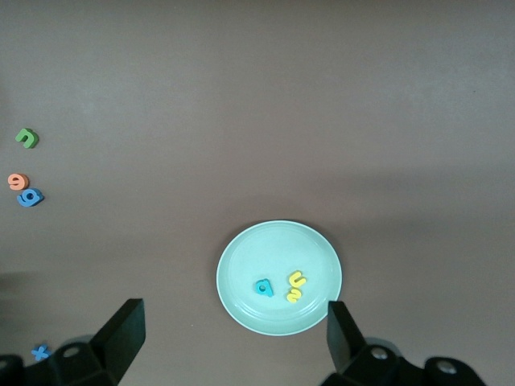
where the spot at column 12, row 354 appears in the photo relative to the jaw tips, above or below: below
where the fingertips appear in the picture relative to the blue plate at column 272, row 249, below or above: below
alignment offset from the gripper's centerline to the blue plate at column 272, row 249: right 3.5cm and down 6.8cm
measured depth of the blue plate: 50.2cm
